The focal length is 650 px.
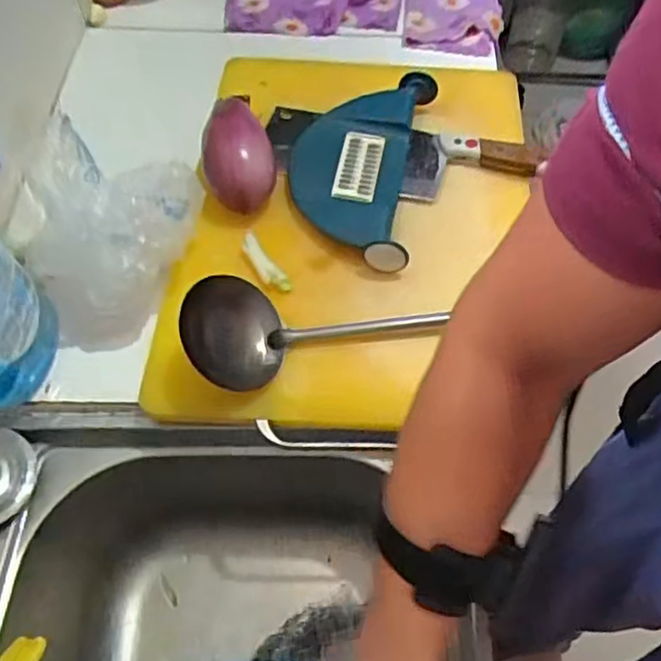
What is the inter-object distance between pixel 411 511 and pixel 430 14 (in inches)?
28.05

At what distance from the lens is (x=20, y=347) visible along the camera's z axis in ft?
1.709

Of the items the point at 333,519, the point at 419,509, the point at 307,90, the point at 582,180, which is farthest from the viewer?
the point at 307,90

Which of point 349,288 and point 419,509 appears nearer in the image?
point 419,509

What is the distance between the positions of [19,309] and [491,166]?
0.446 m

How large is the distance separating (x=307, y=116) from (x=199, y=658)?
55.6 centimetres

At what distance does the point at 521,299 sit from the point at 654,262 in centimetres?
6.1

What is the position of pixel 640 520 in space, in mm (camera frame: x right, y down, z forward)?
(236, 145, 471)

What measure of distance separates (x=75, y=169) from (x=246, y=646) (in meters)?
0.457

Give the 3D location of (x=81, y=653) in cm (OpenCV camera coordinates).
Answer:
(-22.8, 30.0, 61.6)

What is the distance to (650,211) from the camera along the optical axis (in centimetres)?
22.8

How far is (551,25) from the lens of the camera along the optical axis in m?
2.187

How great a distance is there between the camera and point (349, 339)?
54.1cm

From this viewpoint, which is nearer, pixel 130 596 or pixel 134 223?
pixel 134 223

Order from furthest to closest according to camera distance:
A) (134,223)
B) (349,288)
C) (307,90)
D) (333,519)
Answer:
(307,90) → (333,519) → (349,288) → (134,223)

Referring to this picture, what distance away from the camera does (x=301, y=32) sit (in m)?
0.830

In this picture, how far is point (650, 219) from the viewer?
22.9 cm

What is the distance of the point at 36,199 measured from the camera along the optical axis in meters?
0.530

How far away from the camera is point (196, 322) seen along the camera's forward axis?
0.500 m

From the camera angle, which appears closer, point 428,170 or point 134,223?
point 134,223

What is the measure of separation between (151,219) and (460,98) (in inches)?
14.88

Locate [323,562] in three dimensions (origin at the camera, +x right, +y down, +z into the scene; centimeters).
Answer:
(-0.6, 23.1, 64.4)

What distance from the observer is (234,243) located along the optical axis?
0.619 m
